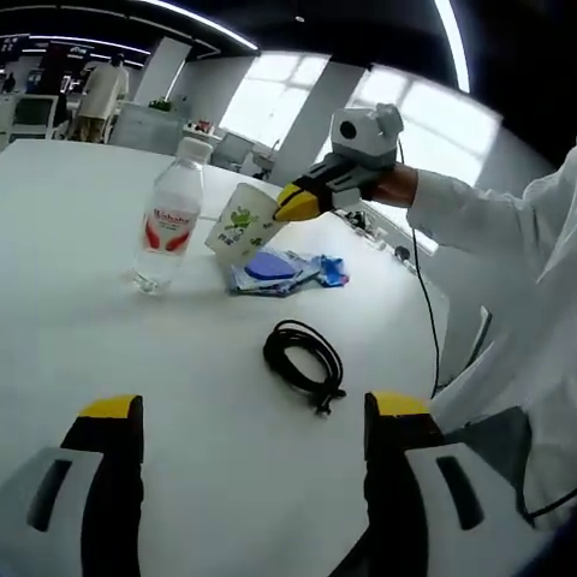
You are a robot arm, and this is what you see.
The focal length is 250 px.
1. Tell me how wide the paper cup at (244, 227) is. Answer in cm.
A grasp on the paper cup at (244, 227) requires a jaw opening of about 5.8 cm.
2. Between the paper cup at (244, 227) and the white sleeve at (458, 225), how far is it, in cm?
Taking depth into account, the white sleeve at (458, 225) and the paper cup at (244, 227) are 29.8 cm apart.
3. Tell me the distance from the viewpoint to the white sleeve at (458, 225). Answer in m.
From the lens, the white sleeve at (458, 225) is about 0.262 m away.
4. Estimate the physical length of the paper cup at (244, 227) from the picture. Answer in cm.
The estimated length of the paper cup at (244, 227) is 8.7 cm.
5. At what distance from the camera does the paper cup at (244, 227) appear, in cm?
Relative to the camera, the paper cup at (244, 227) sits at a depth of 26.3 cm.
